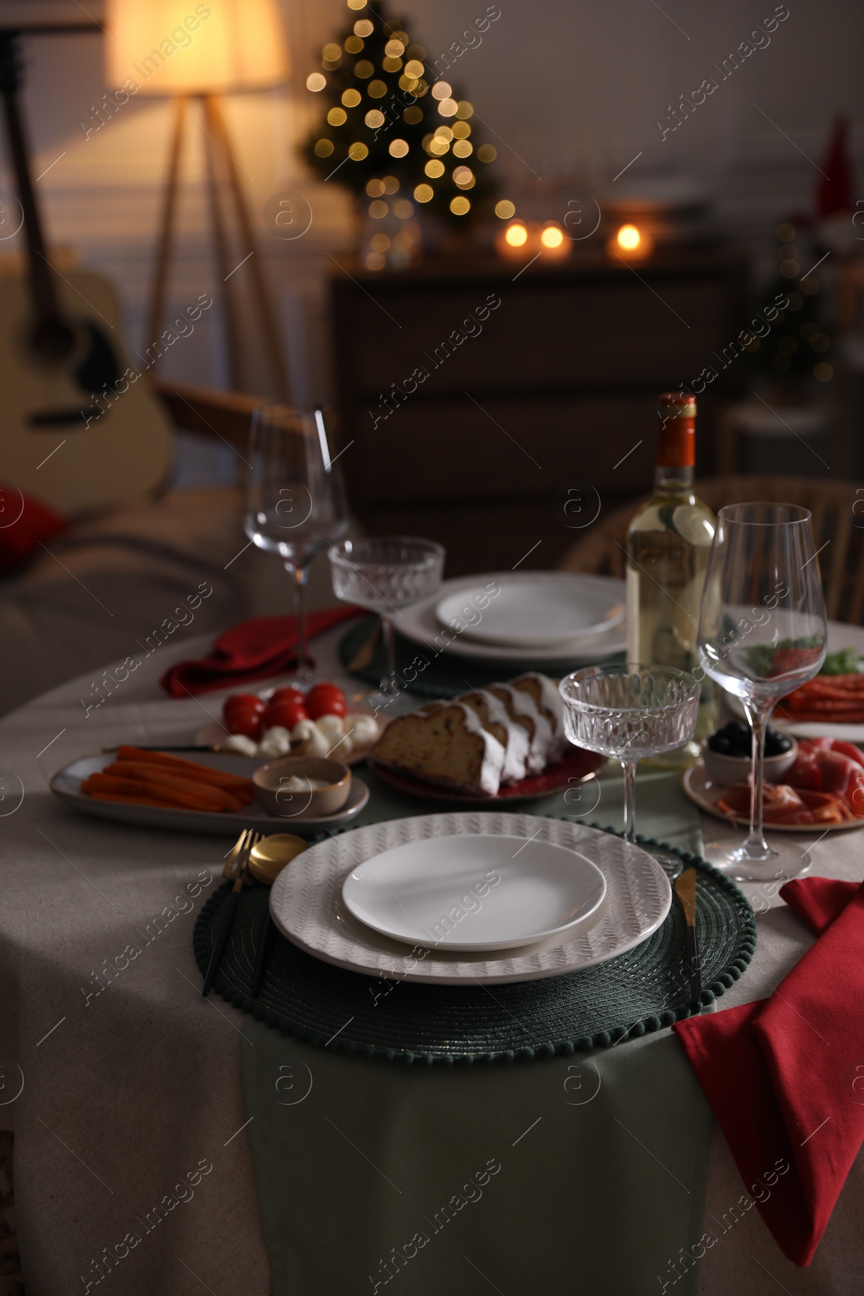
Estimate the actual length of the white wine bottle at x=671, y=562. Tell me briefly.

Looks like 1.0 feet.

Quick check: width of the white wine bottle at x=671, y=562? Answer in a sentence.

That'd be about 0.2 feet.

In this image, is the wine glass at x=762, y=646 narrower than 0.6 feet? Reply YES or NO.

YES

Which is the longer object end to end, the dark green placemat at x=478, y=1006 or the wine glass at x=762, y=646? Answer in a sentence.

bigger is the dark green placemat

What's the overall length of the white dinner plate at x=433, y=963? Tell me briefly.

Looks like 0.9 feet.

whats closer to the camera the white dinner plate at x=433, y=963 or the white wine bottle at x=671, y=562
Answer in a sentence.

Pretty sure it's the white dinner plate.

